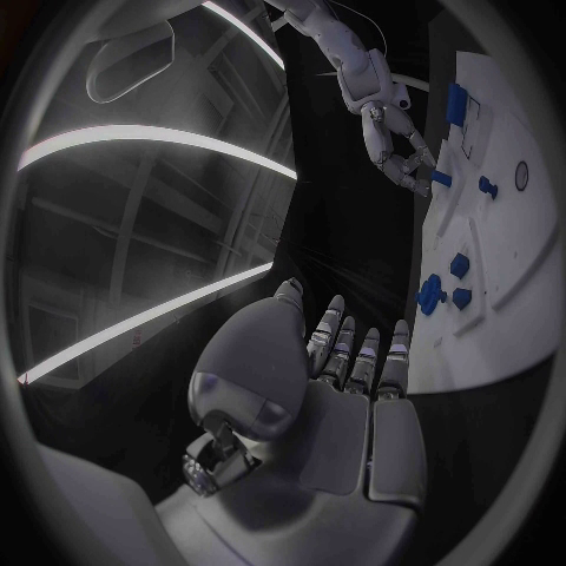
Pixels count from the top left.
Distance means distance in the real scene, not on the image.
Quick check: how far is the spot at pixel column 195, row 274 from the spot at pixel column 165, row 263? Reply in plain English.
The distance of the spot at pixel column 195, row 274 from the spot at pixel column 165, row 263 is about 0.491 m.
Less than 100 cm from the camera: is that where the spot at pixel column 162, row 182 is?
Nope
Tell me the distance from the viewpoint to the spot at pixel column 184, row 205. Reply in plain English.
Looking through the camera, the spot at pixel column 184, row 205 is about 1.792 m away.
